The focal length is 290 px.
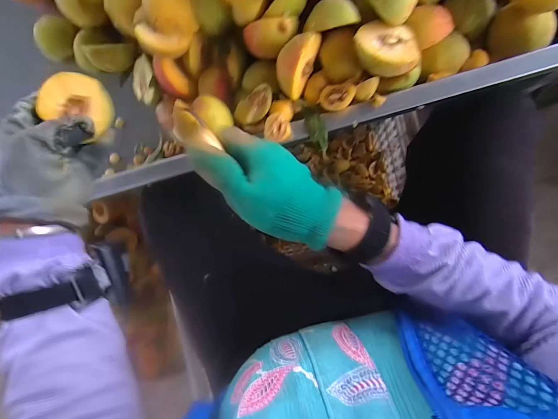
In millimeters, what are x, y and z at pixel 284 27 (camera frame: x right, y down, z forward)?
(5, -184, 297)

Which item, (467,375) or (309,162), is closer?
(467,375)

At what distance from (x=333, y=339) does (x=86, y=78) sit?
34.8cm

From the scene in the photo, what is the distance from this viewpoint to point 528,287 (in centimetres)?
22.5

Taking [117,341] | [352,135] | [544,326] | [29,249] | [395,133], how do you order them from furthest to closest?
[352,135] > [395,133] > [117,341] > [29,249] > [544,326]

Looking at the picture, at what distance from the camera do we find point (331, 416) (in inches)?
7.48

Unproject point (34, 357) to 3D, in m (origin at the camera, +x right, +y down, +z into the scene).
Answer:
(-0.195, 0.118, 0.231)

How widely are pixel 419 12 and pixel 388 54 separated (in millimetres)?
77

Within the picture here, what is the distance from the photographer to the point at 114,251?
12.60 inches

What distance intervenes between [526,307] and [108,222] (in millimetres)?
762

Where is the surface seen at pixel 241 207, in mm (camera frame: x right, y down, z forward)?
(-28, -1, 218)

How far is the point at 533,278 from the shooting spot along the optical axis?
9.32 inches

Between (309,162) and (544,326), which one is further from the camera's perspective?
(309,162)

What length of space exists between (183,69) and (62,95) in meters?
0.136

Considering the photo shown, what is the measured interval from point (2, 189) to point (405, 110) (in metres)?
0.382

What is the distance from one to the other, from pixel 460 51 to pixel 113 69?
0.425 m

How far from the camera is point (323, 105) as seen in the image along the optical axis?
0.318 metres

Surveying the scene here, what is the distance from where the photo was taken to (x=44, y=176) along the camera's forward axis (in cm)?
25.7

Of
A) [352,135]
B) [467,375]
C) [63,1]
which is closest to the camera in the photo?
[467,375]

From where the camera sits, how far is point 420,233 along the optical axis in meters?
0.233

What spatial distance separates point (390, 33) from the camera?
0.295 metres

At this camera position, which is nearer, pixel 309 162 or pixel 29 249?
pixel 29 249

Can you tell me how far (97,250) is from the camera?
1.019ft
